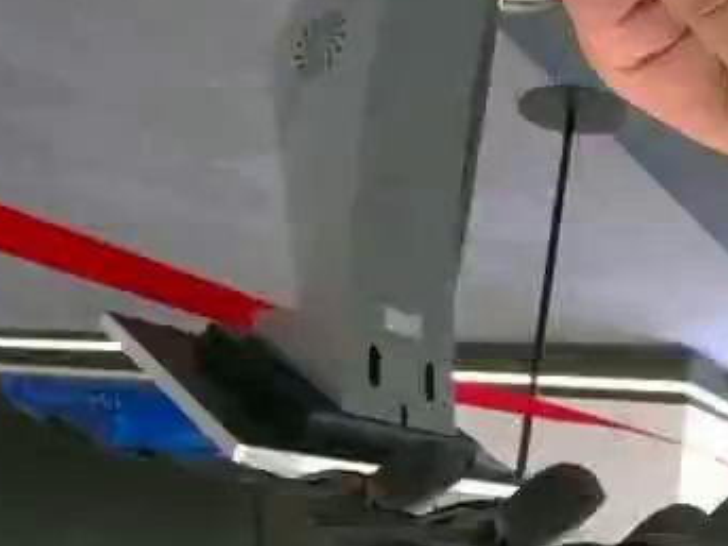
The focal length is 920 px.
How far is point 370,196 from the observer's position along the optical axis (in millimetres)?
1141

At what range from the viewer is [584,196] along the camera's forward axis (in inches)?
123.43

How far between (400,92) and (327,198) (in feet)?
0.548

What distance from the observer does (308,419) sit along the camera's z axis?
1.024 m

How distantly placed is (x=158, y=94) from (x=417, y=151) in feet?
6.680

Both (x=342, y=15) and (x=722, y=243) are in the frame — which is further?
(x=722, y=243)

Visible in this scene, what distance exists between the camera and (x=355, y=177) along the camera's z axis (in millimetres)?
1138

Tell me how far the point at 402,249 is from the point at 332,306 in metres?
0.120

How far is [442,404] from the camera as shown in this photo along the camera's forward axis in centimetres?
117.5

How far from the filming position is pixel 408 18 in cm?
122.0

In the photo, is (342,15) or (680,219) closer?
(342,15)

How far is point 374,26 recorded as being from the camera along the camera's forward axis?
3.908ft

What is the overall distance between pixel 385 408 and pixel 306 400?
0.330ft

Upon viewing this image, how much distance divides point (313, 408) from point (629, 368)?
465.1 cm

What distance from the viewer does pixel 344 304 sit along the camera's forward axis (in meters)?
1.100

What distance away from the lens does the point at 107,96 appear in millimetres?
3173

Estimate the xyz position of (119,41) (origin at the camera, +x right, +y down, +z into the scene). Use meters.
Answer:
(-0.665, -0.646, 2.744)

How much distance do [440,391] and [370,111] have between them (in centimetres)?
36.4

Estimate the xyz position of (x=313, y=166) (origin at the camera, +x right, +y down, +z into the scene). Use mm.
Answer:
(-60, -136, 1215)

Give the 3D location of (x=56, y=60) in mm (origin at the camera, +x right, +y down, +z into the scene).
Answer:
(-905, -637, 2983)
